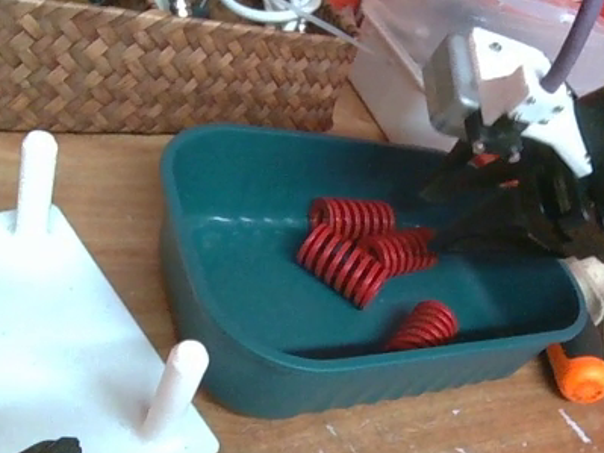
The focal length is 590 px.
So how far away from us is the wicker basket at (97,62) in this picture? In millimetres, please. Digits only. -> 354
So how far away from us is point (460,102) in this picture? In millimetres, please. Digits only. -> 249
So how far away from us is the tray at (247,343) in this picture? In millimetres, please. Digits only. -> 234
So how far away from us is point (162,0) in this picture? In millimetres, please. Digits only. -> 382
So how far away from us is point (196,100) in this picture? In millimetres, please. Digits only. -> 400
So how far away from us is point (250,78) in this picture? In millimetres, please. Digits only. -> 407
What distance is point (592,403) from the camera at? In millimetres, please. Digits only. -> 377
